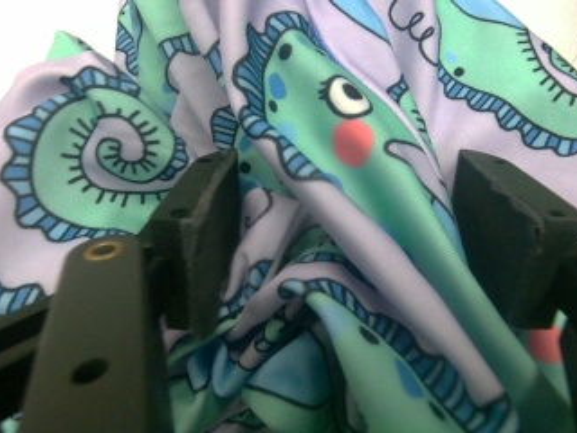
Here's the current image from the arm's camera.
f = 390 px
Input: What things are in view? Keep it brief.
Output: Printed cloth, black gripper jaws, pale background
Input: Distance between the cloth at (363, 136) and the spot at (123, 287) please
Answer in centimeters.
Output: 4.4 cm
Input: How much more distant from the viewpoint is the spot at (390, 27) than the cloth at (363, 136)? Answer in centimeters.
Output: 2.7 cm
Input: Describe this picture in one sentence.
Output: A crumpled, shiny lavender cloth printed with green and blue cartoon sea creatures lies between the black jaws of a gripper, with a pale surface behind it.
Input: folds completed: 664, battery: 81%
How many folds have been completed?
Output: 664 folds have been completed.
